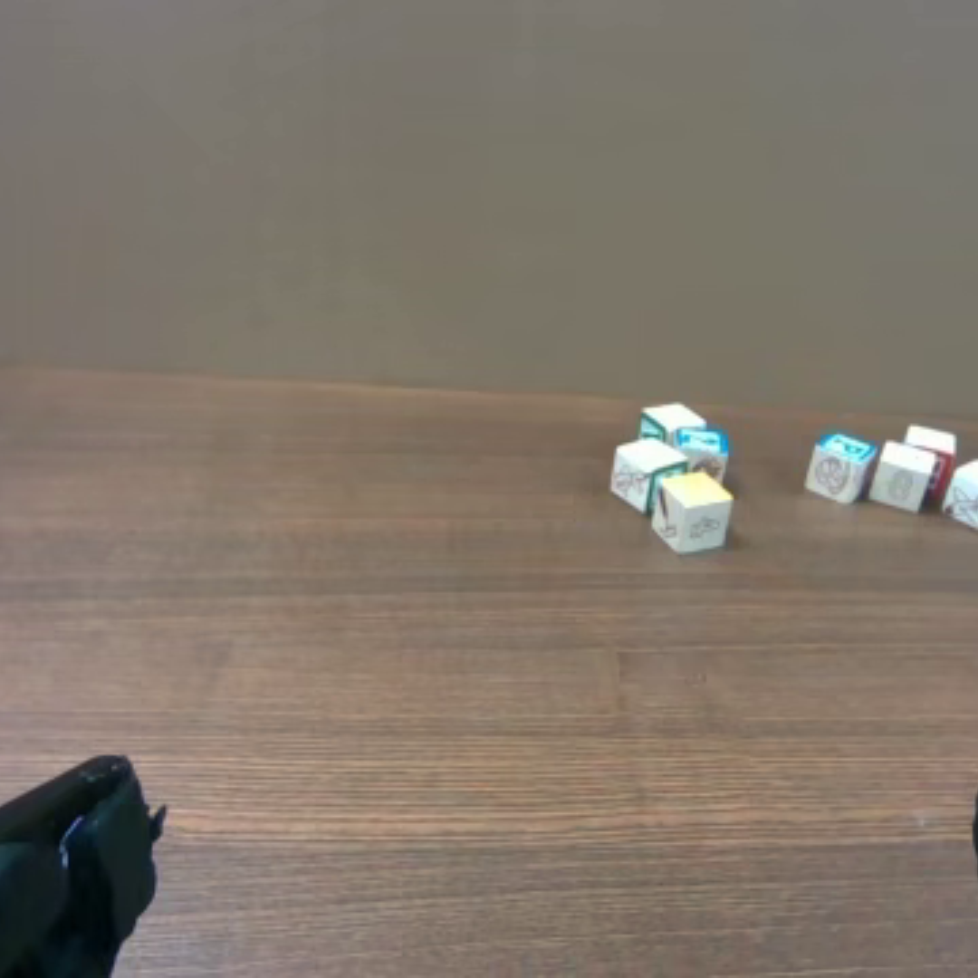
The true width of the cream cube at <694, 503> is 4 cm.
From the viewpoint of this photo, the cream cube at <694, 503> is 46 cm away.
